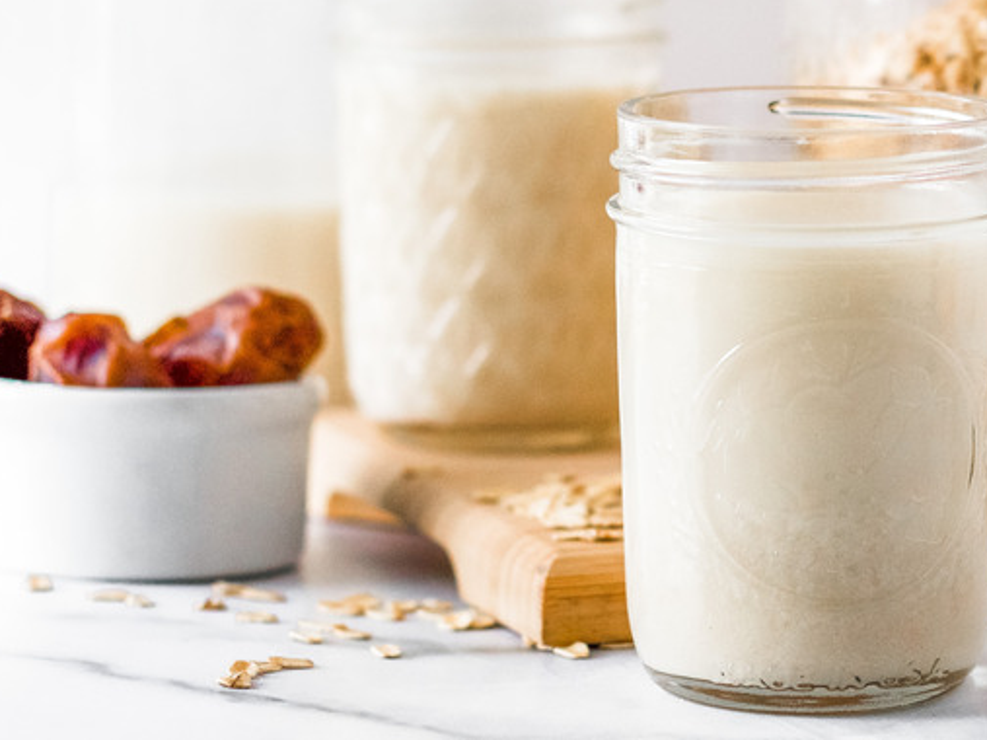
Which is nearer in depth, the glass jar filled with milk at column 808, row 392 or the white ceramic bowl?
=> glass jar filled with milk
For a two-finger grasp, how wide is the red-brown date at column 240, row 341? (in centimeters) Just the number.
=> 1.8
